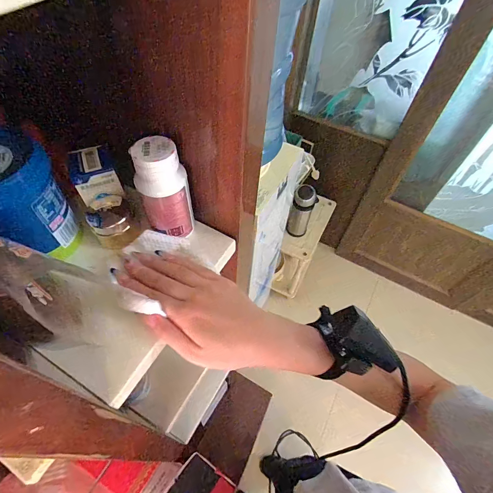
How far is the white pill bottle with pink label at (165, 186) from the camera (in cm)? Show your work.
Opposite edges: (153, 135), (169, 235)
Actual span ≈ 10.0 cm
Span in pixels = √((169 − 153)² + (235 − 135)²) = 101 px
Focal length ≈ 300 px
Distance from the camera = focal length × actual span / span in pixels = 300 × 10.0 / 101 = 29.7 cm
